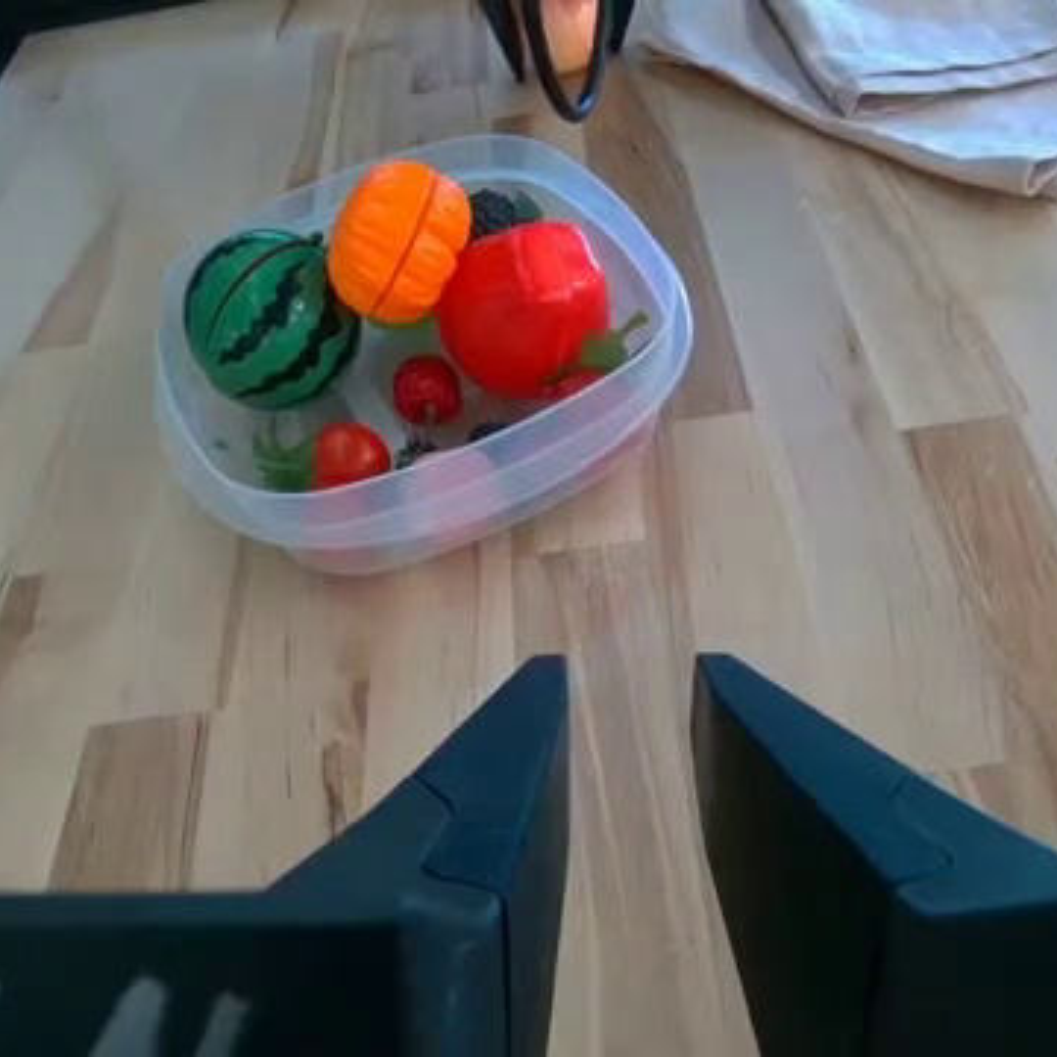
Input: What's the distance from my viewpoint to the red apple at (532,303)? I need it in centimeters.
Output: 29.2 cm.
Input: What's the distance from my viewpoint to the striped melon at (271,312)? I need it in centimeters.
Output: 30.0 cm.
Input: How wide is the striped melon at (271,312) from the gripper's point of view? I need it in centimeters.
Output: 5.0 cm.
